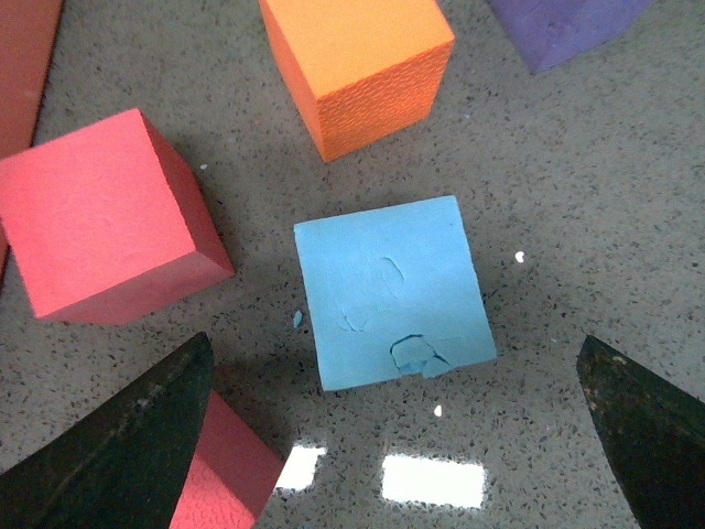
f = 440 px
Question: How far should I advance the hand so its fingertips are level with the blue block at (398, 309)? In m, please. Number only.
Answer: 0.040

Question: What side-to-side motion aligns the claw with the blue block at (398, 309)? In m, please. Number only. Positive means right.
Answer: 0.006

